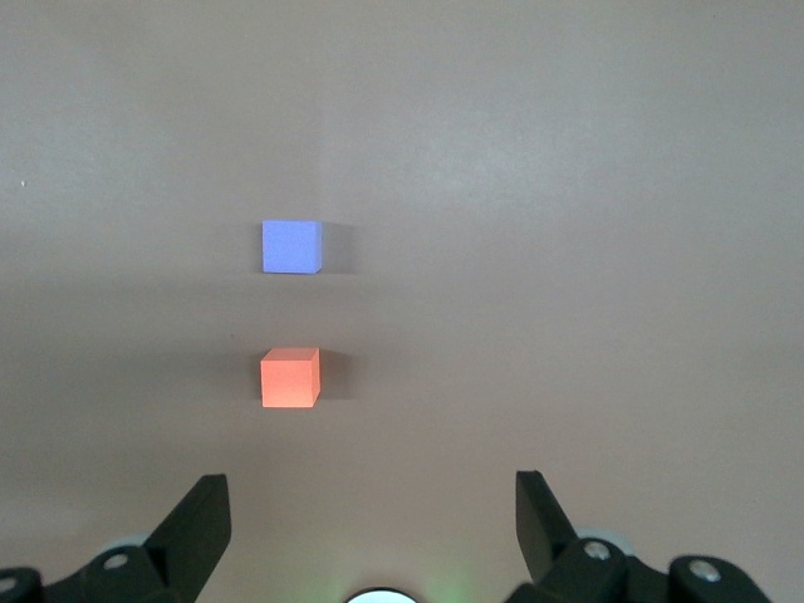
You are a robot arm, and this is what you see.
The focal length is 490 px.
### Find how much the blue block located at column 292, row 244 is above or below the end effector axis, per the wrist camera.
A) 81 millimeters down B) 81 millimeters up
B

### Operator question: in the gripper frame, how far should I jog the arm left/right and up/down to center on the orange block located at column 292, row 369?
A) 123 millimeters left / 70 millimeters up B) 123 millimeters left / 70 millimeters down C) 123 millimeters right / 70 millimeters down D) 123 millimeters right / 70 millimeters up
B

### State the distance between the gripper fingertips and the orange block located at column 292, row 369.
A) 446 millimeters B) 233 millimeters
A

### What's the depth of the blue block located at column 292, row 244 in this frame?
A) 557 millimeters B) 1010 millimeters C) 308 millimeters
A

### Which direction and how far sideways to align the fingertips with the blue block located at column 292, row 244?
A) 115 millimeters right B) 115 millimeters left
B

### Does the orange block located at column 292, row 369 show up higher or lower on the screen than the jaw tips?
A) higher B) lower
A

